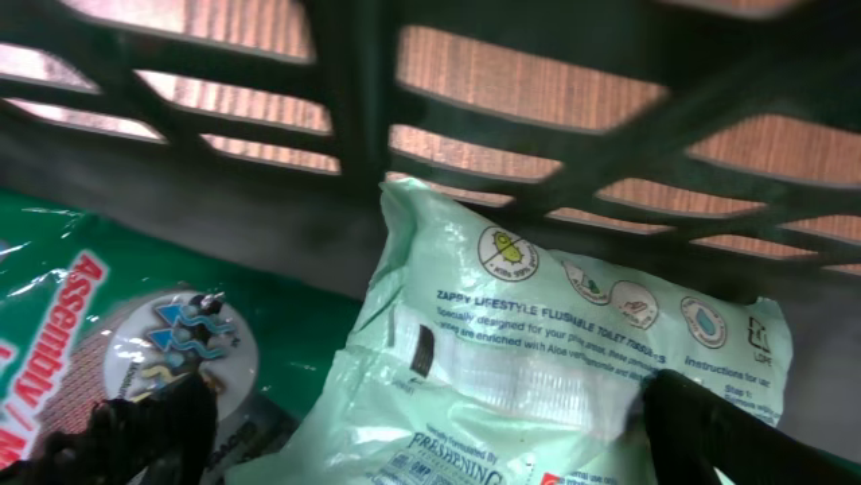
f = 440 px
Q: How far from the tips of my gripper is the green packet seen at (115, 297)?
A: 8.0 cm in a straight line.
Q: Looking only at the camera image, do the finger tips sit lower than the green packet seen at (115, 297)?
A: Yes.
